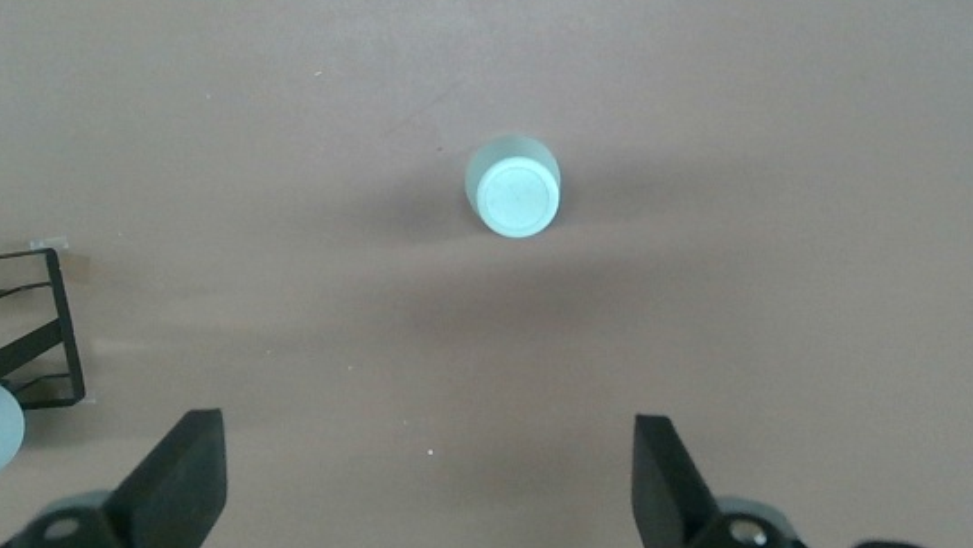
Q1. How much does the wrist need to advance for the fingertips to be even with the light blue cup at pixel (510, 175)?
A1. That'd be 12.2 in.

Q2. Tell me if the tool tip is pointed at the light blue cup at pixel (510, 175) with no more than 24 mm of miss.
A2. no

